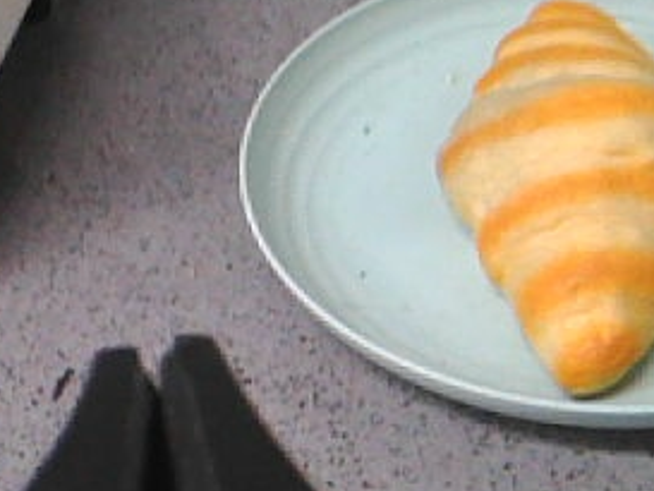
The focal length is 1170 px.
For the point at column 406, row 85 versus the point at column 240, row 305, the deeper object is the point at column 406, row 85.
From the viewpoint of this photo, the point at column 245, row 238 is 38.3 centimetres away.
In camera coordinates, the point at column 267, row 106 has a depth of 39.0 centimetres.
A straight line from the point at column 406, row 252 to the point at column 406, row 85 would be 8.0 centimetres long.
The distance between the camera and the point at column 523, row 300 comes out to 32.5 centimetres.
